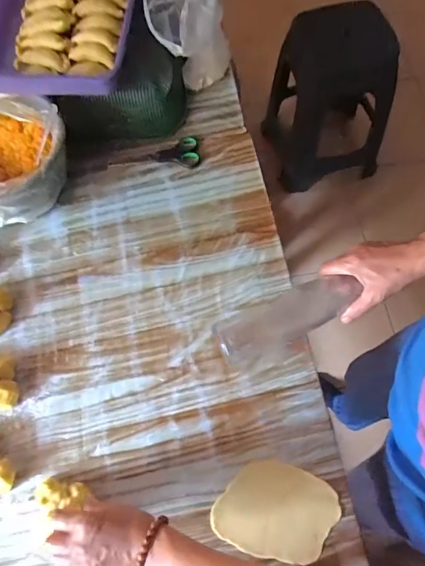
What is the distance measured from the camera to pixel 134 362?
597mm

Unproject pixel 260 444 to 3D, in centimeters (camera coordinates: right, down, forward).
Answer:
(6.5, 22.0, 54.2)

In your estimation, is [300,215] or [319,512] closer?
[319,512]

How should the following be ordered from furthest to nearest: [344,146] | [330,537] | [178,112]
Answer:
1. [344,146]
2. [178,112]
3. [330,537]

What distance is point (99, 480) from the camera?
0.53m

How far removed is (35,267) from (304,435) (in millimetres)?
493

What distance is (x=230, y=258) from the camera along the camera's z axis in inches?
26.14

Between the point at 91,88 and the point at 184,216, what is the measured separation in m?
0.24

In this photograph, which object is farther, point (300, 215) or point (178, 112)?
point (300, 215)

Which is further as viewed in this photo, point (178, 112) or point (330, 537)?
point (178, 112)

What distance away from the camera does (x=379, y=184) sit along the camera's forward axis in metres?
1.61

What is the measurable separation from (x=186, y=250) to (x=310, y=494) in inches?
15.82

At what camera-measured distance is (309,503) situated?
0.50 m

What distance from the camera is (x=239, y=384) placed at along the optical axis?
0.58 metres

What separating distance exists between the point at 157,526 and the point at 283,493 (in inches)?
6.97

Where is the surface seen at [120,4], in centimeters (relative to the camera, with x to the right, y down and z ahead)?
(-15.8, -47.4, 73.9)

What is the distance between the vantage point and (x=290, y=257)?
1631 mm

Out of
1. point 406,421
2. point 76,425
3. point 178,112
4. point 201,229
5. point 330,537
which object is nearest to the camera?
point 406,421

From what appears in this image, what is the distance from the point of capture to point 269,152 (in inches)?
70.22

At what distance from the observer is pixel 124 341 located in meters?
0.61

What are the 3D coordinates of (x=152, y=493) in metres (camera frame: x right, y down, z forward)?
(-0.079, 0.277, 0.520)

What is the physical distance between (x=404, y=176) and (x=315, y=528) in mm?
1437

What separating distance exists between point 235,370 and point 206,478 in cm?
15.1
